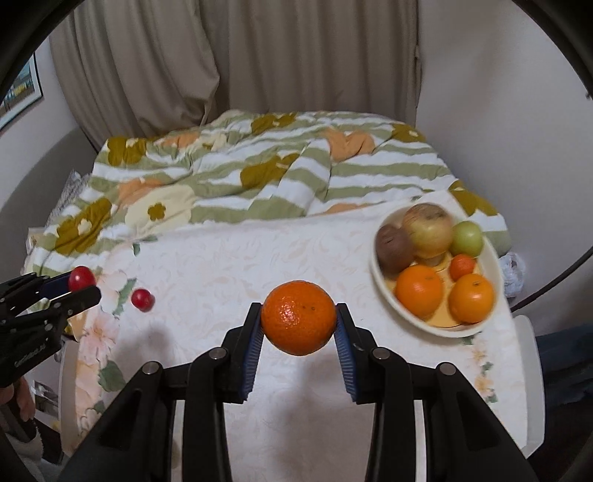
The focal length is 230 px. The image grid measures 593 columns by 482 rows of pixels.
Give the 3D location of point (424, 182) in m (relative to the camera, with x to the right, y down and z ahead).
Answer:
(0.428, -0.240, 0.654)

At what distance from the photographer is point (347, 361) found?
0.081m

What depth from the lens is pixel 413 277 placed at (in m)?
0.213

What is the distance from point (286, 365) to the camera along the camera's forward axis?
0.219 m

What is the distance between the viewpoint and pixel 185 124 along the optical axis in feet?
3.479

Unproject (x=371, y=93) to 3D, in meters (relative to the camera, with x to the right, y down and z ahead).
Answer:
(0.457, -0.974, 1.083)

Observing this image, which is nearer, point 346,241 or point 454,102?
point 346,241

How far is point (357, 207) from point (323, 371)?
43.3cm

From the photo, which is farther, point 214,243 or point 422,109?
point 422,109

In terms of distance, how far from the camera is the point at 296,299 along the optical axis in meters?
0.102

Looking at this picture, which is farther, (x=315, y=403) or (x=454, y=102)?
(x=454, y=102)

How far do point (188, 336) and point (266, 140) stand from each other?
83.9 cm

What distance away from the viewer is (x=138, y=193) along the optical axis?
2.263ft

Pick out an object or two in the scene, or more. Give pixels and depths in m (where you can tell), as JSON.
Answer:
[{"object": "tomato", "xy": [81, 278]}, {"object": "cream bowl", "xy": [384, 290], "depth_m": 0.225}, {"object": "green-striped flowered quilt", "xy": [259, 177], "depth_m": 0.676}]

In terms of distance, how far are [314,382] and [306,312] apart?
5.91 inches

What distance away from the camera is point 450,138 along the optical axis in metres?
0.789

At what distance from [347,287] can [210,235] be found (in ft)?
0.710

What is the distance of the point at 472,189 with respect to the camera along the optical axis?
73.8 cm
